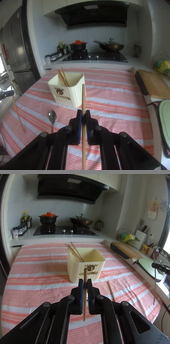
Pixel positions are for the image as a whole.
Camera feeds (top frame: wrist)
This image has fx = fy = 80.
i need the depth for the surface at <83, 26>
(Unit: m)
1.011 meters
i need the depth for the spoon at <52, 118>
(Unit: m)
0.323 meters
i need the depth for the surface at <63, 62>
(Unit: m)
0.857 meters
